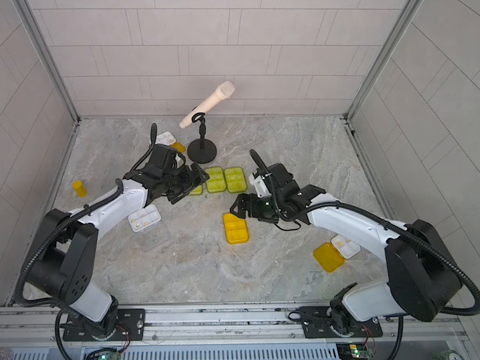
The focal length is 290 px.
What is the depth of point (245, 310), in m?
0.772
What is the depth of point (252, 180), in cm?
83.9
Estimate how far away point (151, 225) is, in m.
0.902
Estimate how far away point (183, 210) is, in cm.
95.6
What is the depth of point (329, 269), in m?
0.834
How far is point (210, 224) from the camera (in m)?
0.923
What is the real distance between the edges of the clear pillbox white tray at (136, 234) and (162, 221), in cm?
8.7
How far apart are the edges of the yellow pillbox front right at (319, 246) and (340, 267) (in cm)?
7.8
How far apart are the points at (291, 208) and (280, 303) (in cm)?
33.5
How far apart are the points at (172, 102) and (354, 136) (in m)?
0.784
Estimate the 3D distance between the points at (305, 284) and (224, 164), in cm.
45.9
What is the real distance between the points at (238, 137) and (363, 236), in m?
0.689
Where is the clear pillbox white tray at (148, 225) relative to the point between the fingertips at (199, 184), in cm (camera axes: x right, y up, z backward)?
-15.8, -13.1, -1.7
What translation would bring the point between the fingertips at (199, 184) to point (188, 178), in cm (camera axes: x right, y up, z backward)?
-2.8, 3.1, 9.8
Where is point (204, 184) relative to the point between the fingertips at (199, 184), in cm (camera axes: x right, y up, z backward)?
1.8, -2.0, -12.1
